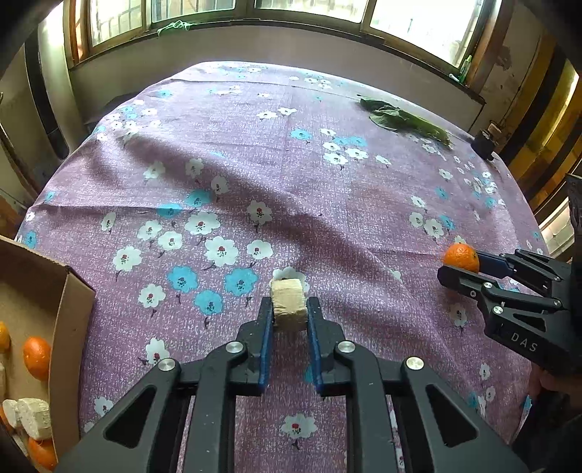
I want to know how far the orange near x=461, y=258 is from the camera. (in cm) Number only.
14
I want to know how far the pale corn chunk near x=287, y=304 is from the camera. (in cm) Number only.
11
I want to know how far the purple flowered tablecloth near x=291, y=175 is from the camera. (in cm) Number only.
20
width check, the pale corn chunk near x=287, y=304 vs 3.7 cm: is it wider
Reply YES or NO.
NO
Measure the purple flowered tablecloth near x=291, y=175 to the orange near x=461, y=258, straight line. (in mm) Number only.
167
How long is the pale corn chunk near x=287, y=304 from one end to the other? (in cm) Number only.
3
